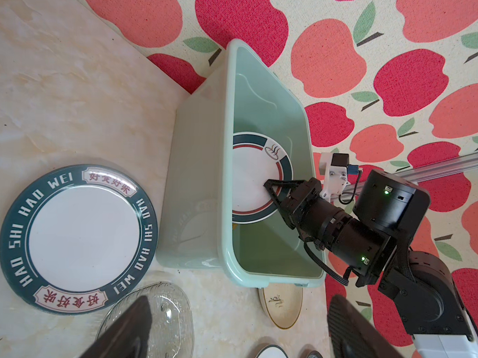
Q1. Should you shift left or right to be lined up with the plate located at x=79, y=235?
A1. left

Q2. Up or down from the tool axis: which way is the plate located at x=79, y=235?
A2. down

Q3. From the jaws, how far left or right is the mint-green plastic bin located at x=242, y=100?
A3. right by 0.010 m

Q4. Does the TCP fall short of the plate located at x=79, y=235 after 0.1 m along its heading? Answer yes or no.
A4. yes

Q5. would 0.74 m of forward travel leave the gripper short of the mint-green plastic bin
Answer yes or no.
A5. no

